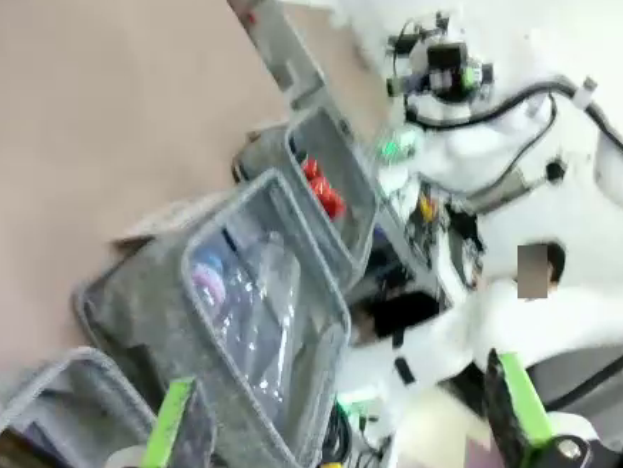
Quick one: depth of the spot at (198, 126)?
669 mm
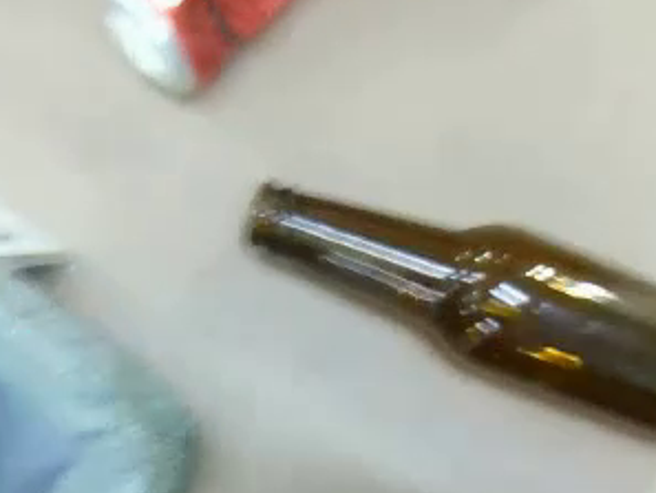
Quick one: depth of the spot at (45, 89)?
318 mm
